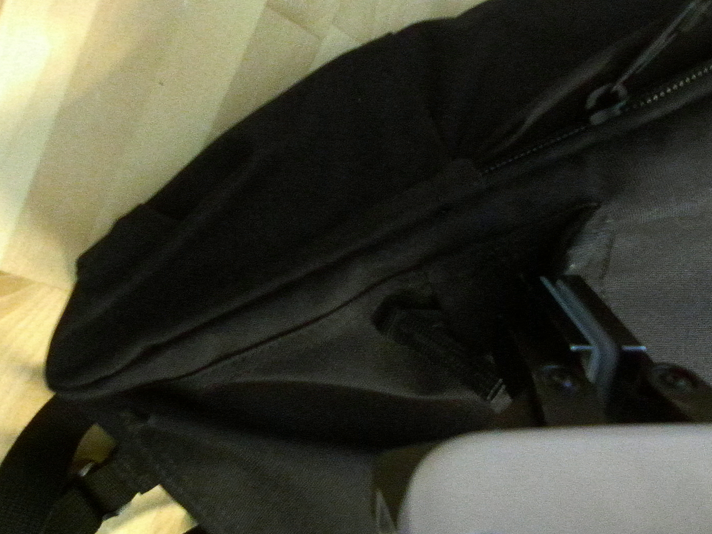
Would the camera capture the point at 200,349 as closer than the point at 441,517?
No

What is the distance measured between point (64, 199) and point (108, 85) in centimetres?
5.2

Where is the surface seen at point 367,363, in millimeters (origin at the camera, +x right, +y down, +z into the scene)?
(4, 35, 192)

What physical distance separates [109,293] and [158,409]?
0.049 meters

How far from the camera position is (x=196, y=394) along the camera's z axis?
0.202 meters

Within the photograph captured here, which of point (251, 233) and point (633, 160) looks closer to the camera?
point (633, 160)

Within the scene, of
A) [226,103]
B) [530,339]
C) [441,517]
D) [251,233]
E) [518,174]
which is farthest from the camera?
[226,103]

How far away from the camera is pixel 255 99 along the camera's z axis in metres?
0.237

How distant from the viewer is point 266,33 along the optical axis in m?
0.230

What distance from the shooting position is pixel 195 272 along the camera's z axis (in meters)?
0.196

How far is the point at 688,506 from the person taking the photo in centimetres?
7.0

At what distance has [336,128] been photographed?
0.207 m

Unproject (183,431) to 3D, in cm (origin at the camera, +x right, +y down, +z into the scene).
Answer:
(-6.6, 6.3, 20.1)

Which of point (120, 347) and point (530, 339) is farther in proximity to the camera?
point (120, 347)

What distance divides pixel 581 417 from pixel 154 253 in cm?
16.0

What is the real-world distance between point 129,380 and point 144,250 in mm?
51

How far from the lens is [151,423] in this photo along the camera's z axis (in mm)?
200

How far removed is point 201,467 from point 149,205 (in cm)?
11.1

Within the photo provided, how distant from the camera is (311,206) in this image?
0.195 meters

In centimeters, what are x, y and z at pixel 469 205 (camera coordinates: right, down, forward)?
(3.5, -1.9, 16.8)

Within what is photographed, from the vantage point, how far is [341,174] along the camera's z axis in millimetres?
198

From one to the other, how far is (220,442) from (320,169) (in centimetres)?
11.2

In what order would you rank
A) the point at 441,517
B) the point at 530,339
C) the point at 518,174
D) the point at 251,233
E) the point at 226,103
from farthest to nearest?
the point at 226,103
the point at 251,233
the point at 518,174
the point at 530,339
the point at 441,517
